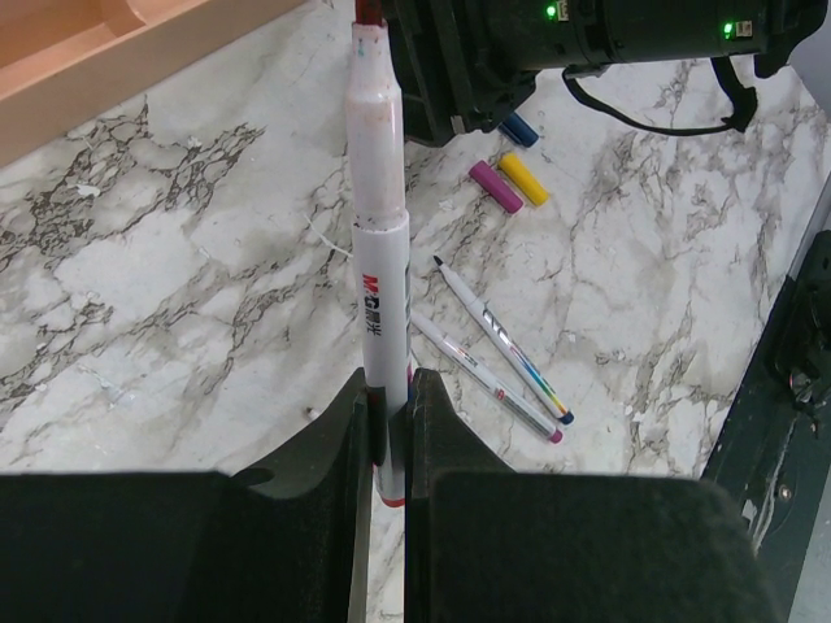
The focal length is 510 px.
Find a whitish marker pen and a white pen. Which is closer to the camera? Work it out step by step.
Whitish marker pen: pixel (373, 91), depth ≈ 7.1 cm
White pen: pixel (474, 305), depth ≈ 30.8 cm
Comparison: 7.1 < 30.8
Closer: whitish marker pen
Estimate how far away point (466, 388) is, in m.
0.302
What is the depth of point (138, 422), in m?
0.225
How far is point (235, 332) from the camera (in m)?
0.251
